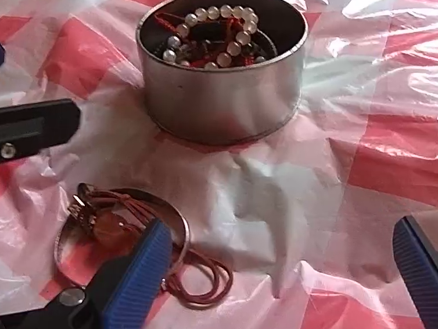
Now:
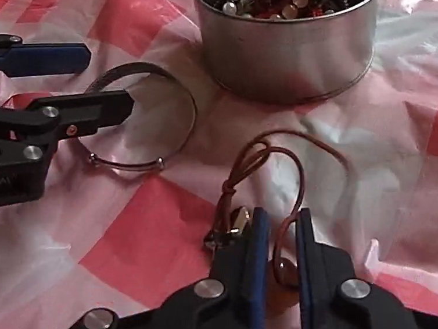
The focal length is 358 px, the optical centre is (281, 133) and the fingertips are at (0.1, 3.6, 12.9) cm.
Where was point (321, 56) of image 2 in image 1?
[252, 101]
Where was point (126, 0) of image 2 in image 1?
[74, 42]
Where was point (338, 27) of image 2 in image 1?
[268, 74]
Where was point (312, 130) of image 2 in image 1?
[245, 167]
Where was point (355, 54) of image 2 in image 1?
[284, 98]
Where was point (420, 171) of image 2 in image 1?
[342, 200]
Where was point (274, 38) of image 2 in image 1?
[209, 85]
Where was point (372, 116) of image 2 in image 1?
[299, 152]
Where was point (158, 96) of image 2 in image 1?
[104, 135]
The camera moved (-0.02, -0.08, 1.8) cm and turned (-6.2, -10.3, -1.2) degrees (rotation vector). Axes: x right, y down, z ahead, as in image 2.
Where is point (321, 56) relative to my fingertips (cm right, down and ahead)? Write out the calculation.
Match in image 1: (252, 101)
Lens distortion: small
With the camera's turn undone = (252, 101) rotated by (6.2, 10.3, 1.2) degrees = (318, 61)
Shift in y = 61 − 56 = 5 px, too small to triangulate
Estimated depth ≈ 15.6 cm
Right of the camera = (x − centre x) × depth ÷ focal length = (321 − 281) × 15.6 ÷ 358 = 1.7 cm
Down from the camera = (y − centre y) × depth ÷ focal length = (56 − 133) × 15.6 ÷ 358 = -3.4 cm
From the fingertips = (right, down, depth) − fingertips = (1.7, -3.4, 15.6) − (0.1, 3.6, 12.9) = (1.6, -7.0, 2.7) cm
Between the fingers? no
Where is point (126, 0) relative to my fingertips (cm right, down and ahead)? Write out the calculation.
Match in image 1: (74, 42)
Lens distortion: too large to triangulate
Estimated depth ≈ 20.3 cm
Right of the camera ≈ -10.0 cm
Down from the camera ≈ -8.5 cm
From the fingertips = (right, down, depth) − fingertips = (-10.0, -8.5, 20.3) − (0.1, 3.6, 12.9) = (-10.1, -12.1, 7.4) cm
Between the fingers? no
